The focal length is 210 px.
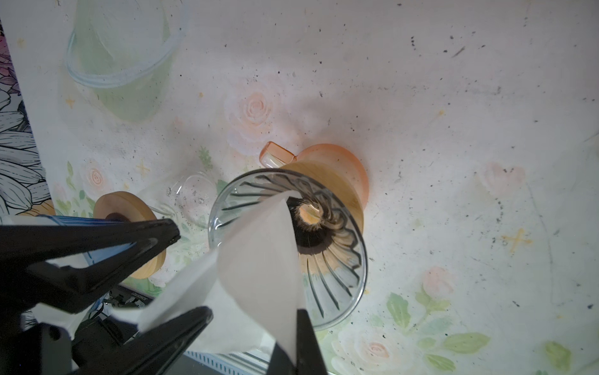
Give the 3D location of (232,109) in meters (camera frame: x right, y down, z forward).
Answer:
(-0.092, -0.098, 0.297)

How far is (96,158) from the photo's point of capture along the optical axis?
40.9cm

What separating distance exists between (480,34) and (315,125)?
0.169 m

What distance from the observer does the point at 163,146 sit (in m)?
0.350

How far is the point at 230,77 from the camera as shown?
0.288 meters

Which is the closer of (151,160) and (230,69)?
(230,69)

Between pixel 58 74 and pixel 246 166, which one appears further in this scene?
pixel 58 74

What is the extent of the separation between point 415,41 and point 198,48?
262mm

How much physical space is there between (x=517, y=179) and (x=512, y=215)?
36mm

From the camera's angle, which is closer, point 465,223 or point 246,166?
point 465,223

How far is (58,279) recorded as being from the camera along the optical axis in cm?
10.9

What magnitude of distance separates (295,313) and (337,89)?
9.04 inches

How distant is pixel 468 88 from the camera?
0.215 metres

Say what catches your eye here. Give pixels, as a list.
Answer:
- filter (181, 295)

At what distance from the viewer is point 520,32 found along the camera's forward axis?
19.7 centimetres

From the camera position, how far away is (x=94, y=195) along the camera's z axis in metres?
0.438

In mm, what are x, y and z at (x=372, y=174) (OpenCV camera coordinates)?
(88, -14, 259)

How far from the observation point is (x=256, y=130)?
0.293 m
